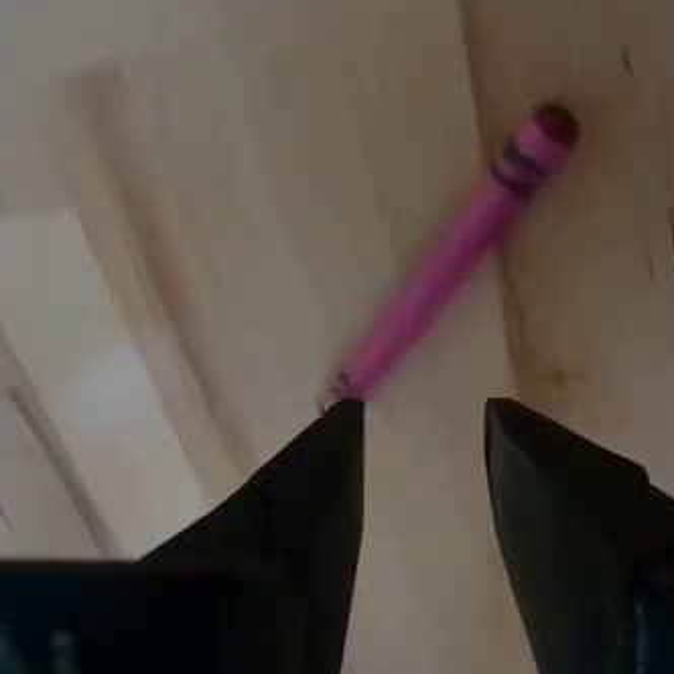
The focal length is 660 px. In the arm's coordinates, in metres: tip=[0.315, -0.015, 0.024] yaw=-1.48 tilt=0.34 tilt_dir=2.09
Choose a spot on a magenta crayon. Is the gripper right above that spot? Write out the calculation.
Magenta crayon: at (445, 275)
Going straight down, the gripper lands at: (474, 343)
Error right in the image ≈ -0.006 m
Error up in the image ≈ 0.017 m
Image right, in the arm's axes = (cos(yaw), sin(yaw)) = (cos(-1.48), sin(-1.48)) = (0.091, -0.996)
Image up, in the arm's axes = (-sin(yaw), cos(yaw)) = (0.996, 0.091)
Move = error right * image right + error up * image up = -0.006 * (0.091, -0.996) + 0.017 * (0.996, 0.091) = (0.016, 0.008) m
Target = tip + move = (0.315, -0.015) + (0.016, 0.008) = (0.331, -0.007) m
Distance to move = sqrt(0.016^2 + 0.008^2) = 0.018 m
Lined up (within 0.02 m)? 0.018 < 0.02, so yes
